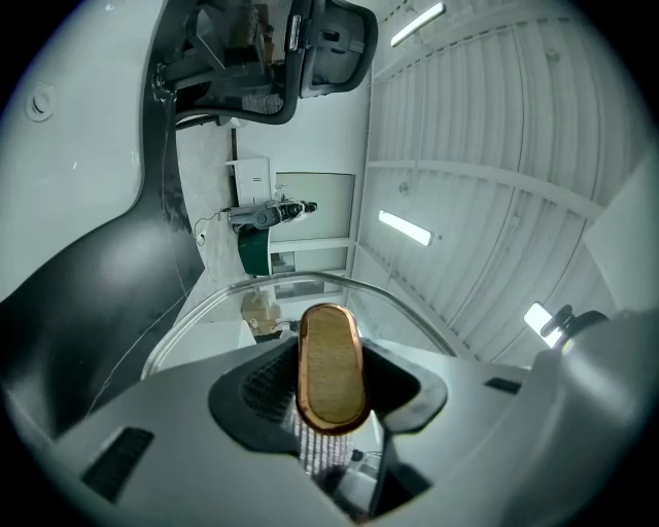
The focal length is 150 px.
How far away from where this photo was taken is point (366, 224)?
12.108 ft

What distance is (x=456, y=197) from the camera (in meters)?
1.509

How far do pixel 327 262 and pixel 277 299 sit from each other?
184.6cm

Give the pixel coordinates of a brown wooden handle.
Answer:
(331,350)

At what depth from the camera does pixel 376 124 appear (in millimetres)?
2528

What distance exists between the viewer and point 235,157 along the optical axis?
233.0 centimetres

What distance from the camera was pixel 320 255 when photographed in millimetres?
4152

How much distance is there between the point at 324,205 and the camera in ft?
11.445

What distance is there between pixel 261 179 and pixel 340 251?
2.663 metres

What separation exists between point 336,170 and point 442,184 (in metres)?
2.160

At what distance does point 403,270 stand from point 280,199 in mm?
2625

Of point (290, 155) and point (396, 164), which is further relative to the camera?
point (290, 155)

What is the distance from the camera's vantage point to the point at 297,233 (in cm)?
365.6

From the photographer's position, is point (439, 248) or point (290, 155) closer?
point (439, 248)

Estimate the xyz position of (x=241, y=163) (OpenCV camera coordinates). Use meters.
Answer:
(-1.415, -1.610, 2.076)

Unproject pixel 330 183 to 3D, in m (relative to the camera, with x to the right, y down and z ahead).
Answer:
(0.024, -1.758, 3.255)

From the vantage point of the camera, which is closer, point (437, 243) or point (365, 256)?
point (437, 243)

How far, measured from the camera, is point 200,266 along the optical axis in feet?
1.003
